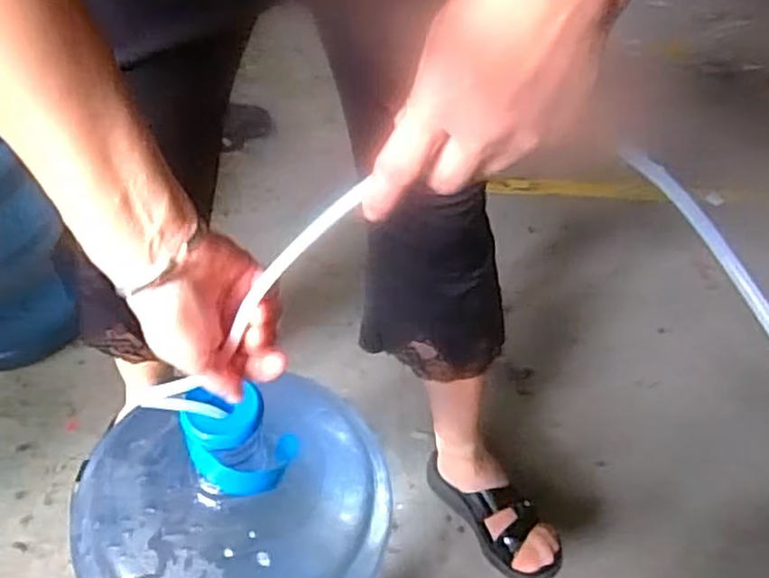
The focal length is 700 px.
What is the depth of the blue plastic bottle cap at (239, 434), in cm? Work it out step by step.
Opposite edges: (184, 439), (297, 439)
Actual size ~ 8.1 cm
Size in pixels = 297 - 184 = 113 px
Distance from the camera = focal length * actual size / size in pixels = 700 * 8.1 / 113 = 50.2 cm
